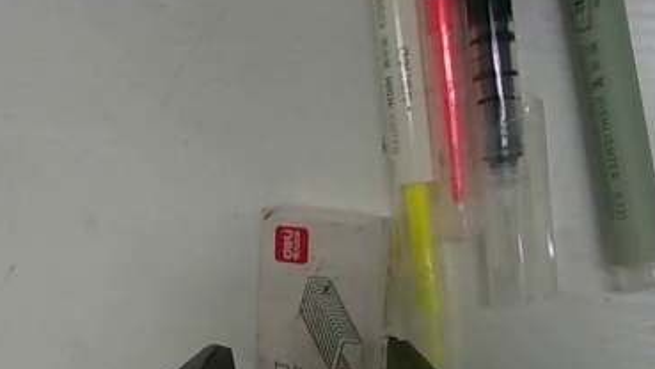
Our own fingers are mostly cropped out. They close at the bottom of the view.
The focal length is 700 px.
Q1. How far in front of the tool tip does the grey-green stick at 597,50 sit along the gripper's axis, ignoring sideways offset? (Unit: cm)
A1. About 4.3 centimetres

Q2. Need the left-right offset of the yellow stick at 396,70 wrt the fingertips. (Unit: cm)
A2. Right by 2.0 centimetres

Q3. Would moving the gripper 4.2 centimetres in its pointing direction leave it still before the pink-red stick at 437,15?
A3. Yes

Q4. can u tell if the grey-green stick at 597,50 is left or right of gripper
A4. Right

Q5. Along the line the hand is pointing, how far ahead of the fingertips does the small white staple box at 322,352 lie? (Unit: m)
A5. About 0.009 metres

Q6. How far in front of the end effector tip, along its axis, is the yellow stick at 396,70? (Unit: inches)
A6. About 2.1 inches

